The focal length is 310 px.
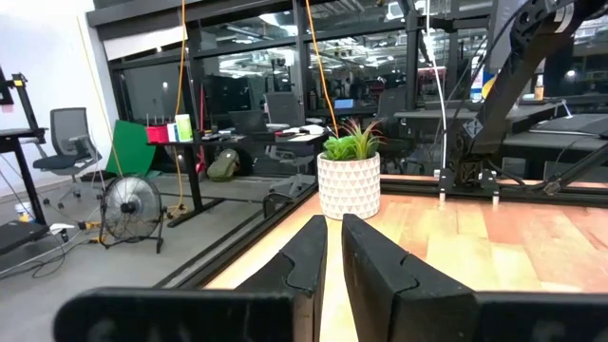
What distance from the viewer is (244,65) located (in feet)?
11.651

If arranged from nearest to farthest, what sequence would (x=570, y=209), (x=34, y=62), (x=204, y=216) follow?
1. (x=570, y=209)
2. (x=204, y=216)
3. (x=34, y=62)

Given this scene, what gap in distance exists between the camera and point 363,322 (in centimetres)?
8.0

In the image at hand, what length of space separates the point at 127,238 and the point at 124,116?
2064mm

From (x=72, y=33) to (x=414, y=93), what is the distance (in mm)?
4004

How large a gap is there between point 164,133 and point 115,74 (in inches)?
79.50

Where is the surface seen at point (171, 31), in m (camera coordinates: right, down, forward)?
(-1.526, -1.607, 3.444)

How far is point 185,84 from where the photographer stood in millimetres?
3553

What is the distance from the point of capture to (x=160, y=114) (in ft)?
11.996

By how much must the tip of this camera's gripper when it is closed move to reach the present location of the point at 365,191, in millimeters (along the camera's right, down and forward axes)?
(107, 16, 509)

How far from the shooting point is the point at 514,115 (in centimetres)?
102.0

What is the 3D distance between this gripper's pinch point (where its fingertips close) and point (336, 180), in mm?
507

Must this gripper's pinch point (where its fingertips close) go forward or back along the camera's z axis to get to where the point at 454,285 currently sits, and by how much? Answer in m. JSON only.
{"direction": "back", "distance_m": 0.049}

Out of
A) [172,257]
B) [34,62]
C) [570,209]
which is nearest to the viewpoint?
[570,209]

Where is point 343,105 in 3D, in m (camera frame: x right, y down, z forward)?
(0.416, -0.773, 3.487)

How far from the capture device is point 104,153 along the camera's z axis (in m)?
3.668

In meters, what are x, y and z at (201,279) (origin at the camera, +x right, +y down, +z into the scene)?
(-0.153, 0.154, 0.446)

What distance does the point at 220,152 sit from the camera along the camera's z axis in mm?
3664

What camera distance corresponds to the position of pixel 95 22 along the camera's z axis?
3.510m

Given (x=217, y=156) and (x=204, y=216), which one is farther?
(x=217, y=156)

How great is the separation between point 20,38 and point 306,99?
2.976 metres

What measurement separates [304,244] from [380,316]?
0.024m

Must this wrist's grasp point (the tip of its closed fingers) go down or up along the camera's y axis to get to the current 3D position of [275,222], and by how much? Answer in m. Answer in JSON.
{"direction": "down", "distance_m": 0.081}

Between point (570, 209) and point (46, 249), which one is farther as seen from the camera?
point (46, 249)

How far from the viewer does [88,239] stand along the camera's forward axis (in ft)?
8.112

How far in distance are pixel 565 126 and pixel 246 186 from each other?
9.437 ft

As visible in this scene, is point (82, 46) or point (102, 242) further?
point (82, 46)
